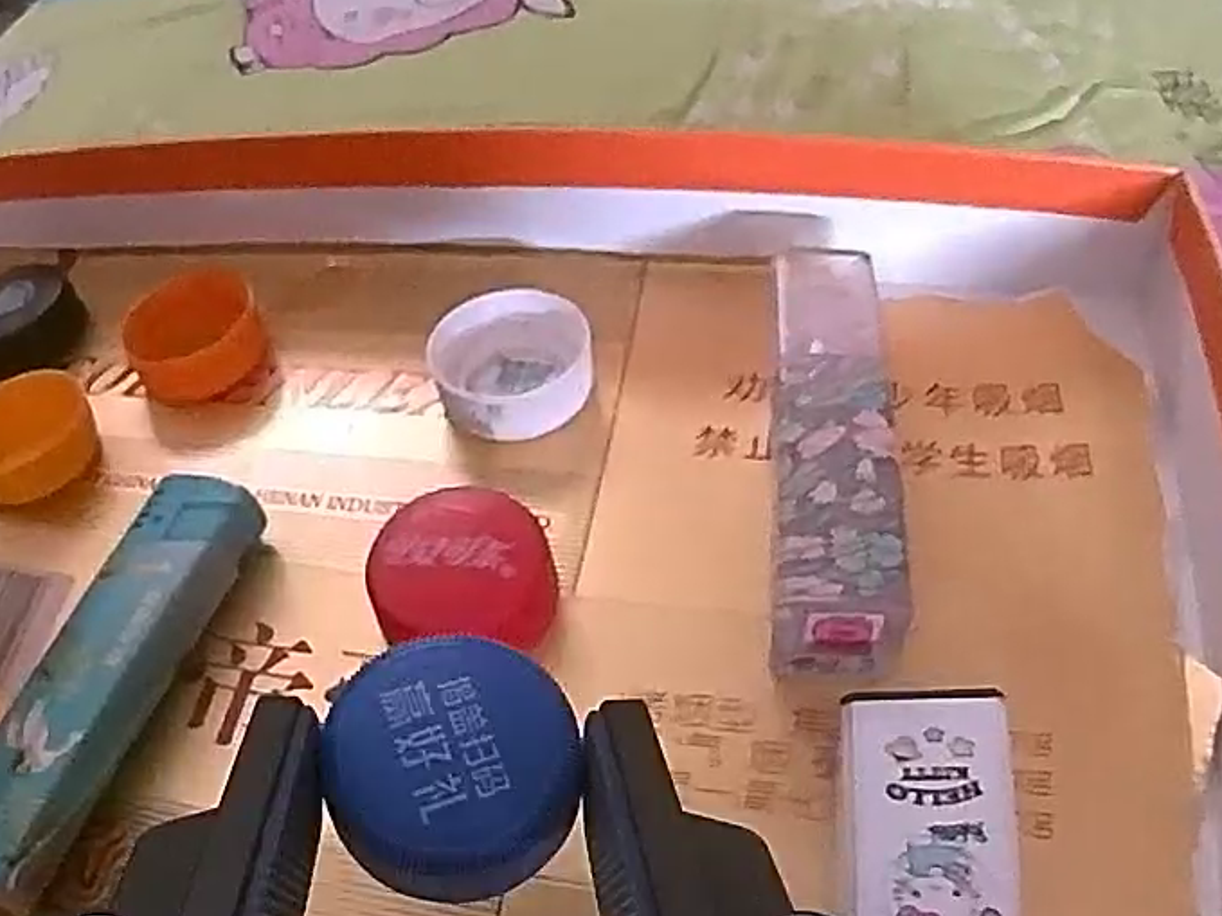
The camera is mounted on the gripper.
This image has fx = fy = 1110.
Prompt: Would the red cap at [465, 565] need a longer hook than the blue bottle cap at [450, 772] to pull it in to the camera?
Response: yes

Prompt: If someone denied that the blue bottle cap at [450, 772] is farther from the camera than the white cap at [513, 364], would they be right or wrong?
Response: right

Prompt: After a horizontal flip of the picture, which one should I tell a viewer is the rightmost, the red cap at [465, 565] or the white cartoon lighter at [933, 832]?
Response: the red cap

Prompt: If the blue bottle cap at [450, 772] were pushed straight away from the teal lighter at [105, 715], which way would it move from the camera's view, right or left?
Response: right

Prompt: Suppose a coordinate system puts the red cap at [465, 565] at a lower x than the white cartoon lighter at [933, 832]. Toward which image side, right or left, does x increase?
Response: right

Prompt: To make 'the white cap at [513, 364] is ___ the camera than the white cartoon lighter at [933, 832]' true, which would you put in the blank, farther from or closer to?
Response: farther from

